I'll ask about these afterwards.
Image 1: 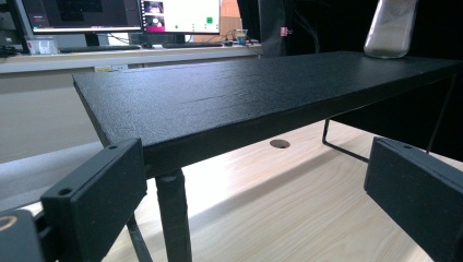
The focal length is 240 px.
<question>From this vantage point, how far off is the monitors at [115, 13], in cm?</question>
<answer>125.7 cm</answer>
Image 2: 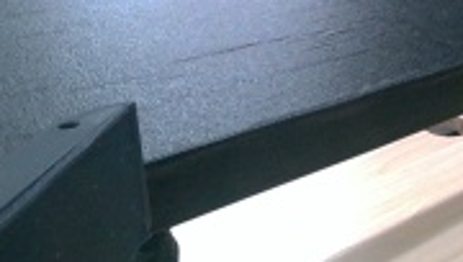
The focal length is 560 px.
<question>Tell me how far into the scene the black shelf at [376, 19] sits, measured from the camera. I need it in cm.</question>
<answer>15.0 cm</answer>
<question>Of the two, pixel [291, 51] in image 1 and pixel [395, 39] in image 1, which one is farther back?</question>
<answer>pixel [291, 51] in image 1</answer>
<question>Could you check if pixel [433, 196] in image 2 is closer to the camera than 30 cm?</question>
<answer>no</answer>
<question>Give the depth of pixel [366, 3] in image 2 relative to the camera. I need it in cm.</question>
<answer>16.4 cm</answer>
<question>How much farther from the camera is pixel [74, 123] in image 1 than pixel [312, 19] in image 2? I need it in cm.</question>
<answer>100.0 cm</answer>
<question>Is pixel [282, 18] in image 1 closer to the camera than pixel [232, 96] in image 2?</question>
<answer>no</answer>
